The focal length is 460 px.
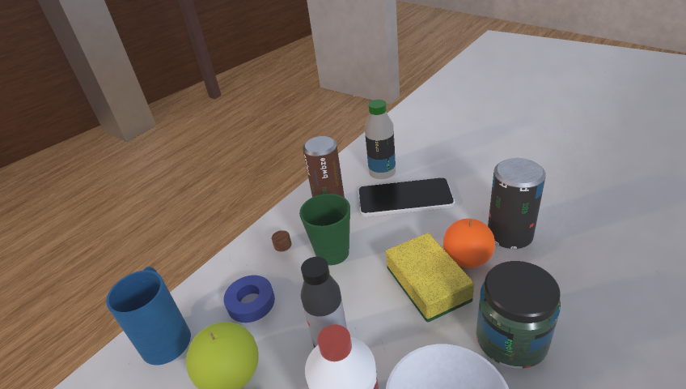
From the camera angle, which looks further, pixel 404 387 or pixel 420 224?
pixel 420 224

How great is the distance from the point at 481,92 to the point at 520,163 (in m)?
0.465

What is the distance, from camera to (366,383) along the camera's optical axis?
1.400 ft

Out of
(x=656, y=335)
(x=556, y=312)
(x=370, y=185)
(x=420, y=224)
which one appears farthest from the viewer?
(x=370, y=185)

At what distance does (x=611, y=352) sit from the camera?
0.538 meters

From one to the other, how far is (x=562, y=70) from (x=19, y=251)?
8.005 feet

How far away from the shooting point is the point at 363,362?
1.415 feet

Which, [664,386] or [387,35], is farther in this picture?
[387,35]

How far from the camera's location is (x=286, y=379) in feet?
1.828

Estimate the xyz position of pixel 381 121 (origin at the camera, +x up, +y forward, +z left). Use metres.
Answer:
(0.123, 0.779, -0.065)

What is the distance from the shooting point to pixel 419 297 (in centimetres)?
58.9

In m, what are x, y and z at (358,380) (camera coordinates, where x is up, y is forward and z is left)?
(-0.170, 0.423, -0.014)

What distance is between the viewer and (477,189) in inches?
31.19

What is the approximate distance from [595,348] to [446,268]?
193 mm

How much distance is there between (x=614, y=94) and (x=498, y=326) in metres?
0.725

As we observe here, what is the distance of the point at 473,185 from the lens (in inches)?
31.50

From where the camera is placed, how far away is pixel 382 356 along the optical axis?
0.567 m

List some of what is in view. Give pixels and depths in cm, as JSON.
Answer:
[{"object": "phone", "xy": [405, 197], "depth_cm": 78.4}, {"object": "mug", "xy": [151, 321], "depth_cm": 54.7}, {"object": "cylinder", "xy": [281, 241], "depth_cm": 71.5}]
